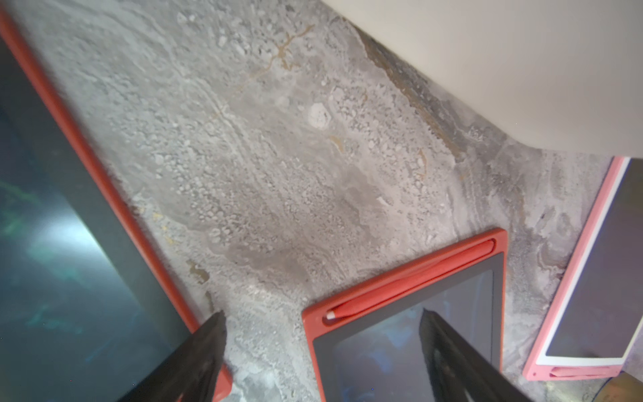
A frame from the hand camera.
The separation between the fingertips and the pink-framed tablet near [586, 320] measures 281 mm.
